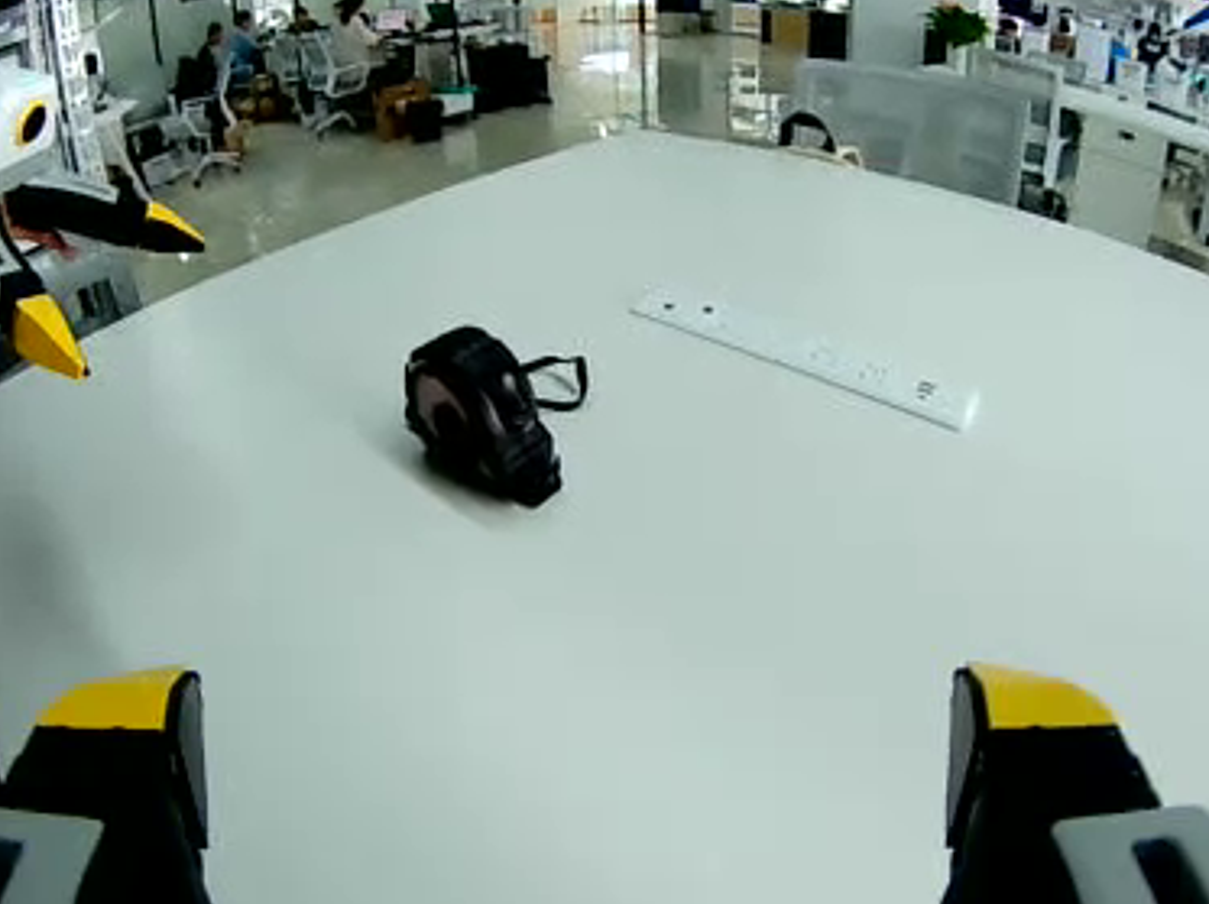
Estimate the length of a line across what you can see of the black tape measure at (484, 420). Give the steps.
Real size ≈ 8.4 cm
Opposite edges: (467, 482), (505, 348)
Apparent size = √((505 − 467)² + (482 − 348)²) = 139 px
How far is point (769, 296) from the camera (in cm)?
61.1
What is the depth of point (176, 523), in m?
0.38
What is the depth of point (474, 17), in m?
5.16
